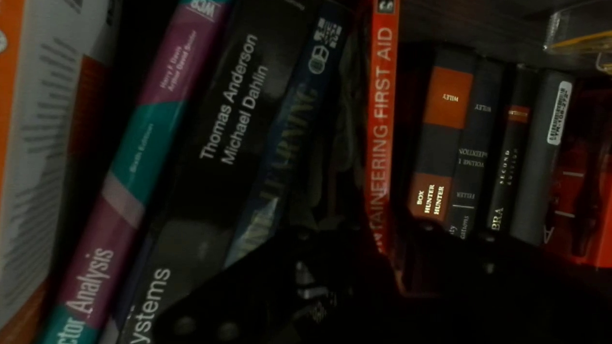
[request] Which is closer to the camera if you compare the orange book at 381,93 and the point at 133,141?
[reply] The orange book at 381,93, by the look of it.
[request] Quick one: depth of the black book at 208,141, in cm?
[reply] Depth: 16.1cm.
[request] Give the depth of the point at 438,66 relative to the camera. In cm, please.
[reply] Depth: 21.9cm.
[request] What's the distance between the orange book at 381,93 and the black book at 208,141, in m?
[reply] Just about 0.079m.
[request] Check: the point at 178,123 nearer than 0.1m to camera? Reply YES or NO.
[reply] NO
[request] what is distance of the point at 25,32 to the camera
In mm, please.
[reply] Close to 109mm.
